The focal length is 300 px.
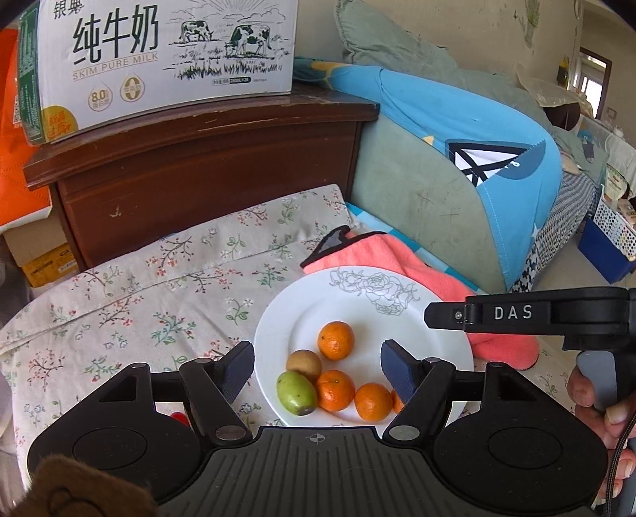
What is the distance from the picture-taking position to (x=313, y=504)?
0.038 metres

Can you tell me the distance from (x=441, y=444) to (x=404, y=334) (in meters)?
0.238

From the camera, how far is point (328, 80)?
1.566ft

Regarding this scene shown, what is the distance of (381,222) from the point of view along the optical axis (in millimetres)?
474

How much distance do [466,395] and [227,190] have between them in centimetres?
36.4

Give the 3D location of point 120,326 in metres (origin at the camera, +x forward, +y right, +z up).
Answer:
(0.264, -0.213, -0.056)

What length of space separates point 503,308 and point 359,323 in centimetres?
17.8

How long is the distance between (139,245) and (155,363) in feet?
0.558

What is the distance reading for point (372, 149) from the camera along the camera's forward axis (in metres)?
0.461

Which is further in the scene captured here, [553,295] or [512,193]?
[512,193]

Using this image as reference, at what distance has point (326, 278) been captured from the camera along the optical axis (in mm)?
320

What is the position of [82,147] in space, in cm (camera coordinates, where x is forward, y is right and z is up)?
(20.6, -23.7, 12.7)

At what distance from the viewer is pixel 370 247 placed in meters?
0.354

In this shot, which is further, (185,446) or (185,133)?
(185,133)

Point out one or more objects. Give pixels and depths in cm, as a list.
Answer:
- brownish round fruit (304, 363): 22.8 cm
- white plate (404, 325): 29.1 cm
- orange (335, 390): 21.2 cm

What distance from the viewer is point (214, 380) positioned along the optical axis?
9.9cm

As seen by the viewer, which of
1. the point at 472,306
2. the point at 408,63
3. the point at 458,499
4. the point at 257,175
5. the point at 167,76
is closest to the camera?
the point at 458,499

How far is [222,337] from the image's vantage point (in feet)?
0.882
